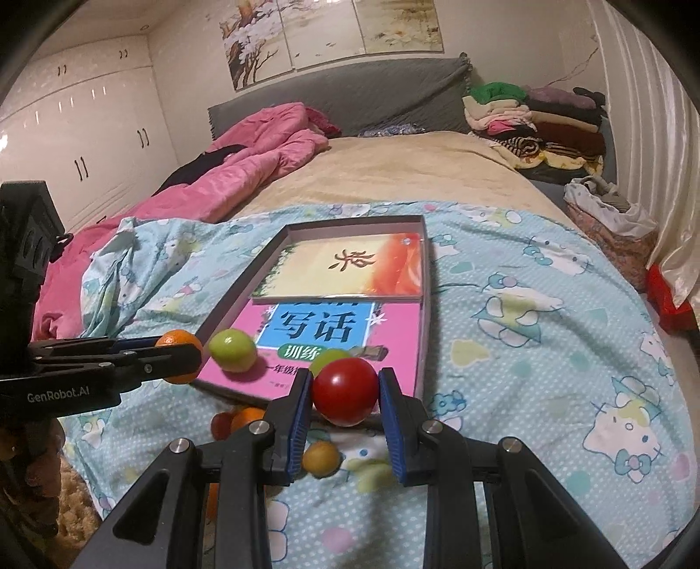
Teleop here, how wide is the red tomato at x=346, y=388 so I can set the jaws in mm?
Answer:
roughly 30 millimetres
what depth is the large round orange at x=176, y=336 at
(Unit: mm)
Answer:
roughly 148 millimetres
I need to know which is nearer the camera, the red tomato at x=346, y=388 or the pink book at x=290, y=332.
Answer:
the red tomato
